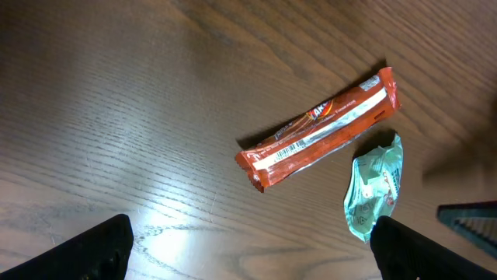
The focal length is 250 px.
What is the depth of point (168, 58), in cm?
21.5
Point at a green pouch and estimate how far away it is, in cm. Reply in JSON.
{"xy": [370, 201], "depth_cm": 28.0}
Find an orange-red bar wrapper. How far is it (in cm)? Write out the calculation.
Pixel: (328, 127)
Edge pixels: (247, 173), (396, 88)
Size in pixels = √((396 - 247)² + (173 - 88)²) = 172 px
Real size ≈ 17.1 cm
Distance from the camera = focal length × real size / size in pixels = 250 × 17.1 / 172 = 24.9 cm
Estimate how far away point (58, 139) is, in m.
0.216
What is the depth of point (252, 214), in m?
0.283
